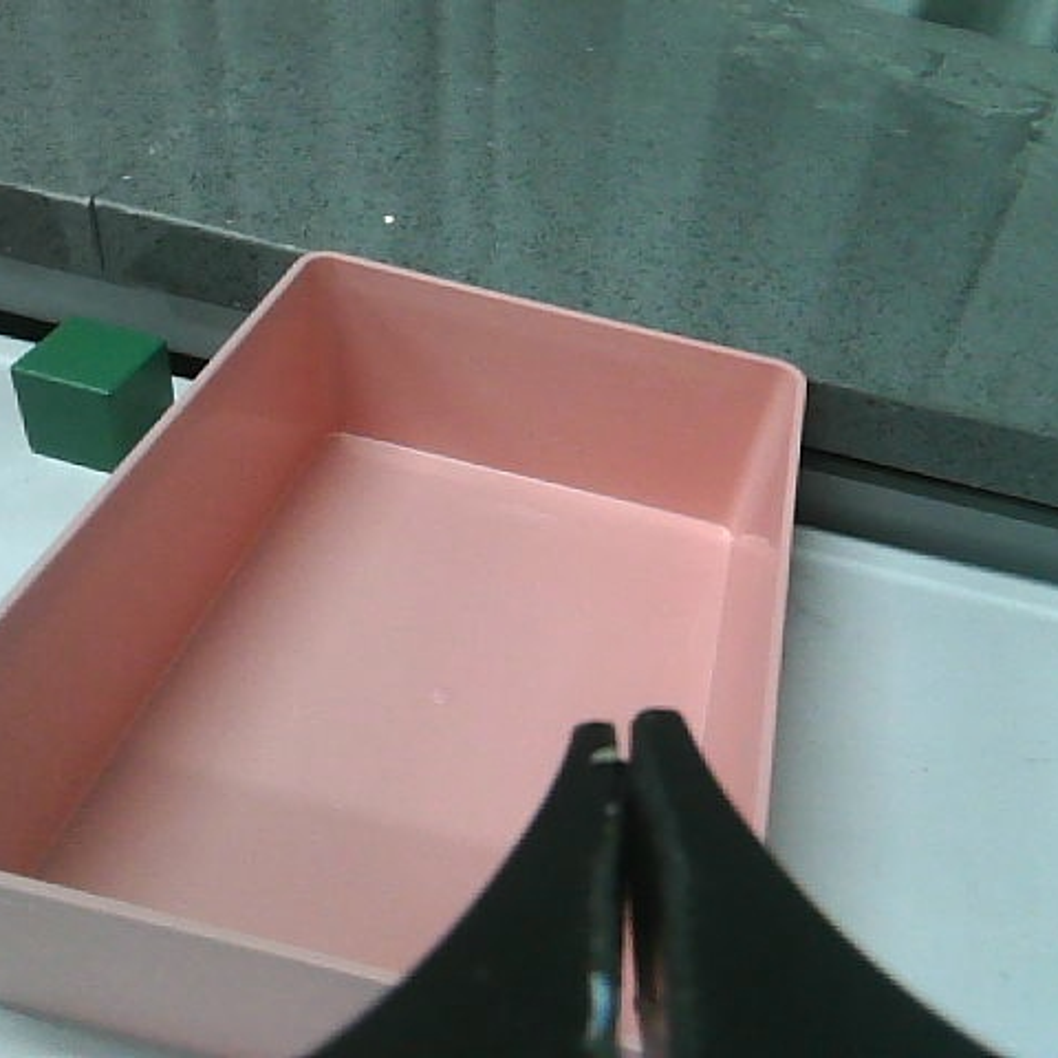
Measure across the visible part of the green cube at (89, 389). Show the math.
True span ≈ 6.7 cm
Endpoints: (72, 462), (106, 325)
Span in the image = sqrt((106 - 72)^2 + (462 - 325)^2) = 141 px
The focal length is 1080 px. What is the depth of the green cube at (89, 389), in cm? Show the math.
Distance from the camera = focal length * true span / span in the image = 1080 * 6.7 / 141 = 51.3 cm
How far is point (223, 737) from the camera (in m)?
0.418
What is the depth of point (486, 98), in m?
0.689
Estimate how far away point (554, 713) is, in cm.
45.2
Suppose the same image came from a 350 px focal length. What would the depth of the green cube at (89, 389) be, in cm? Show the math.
Distance from the camera = focal length * true span / span in the image = 350 * 6.7 / 141 = 16.6 cm
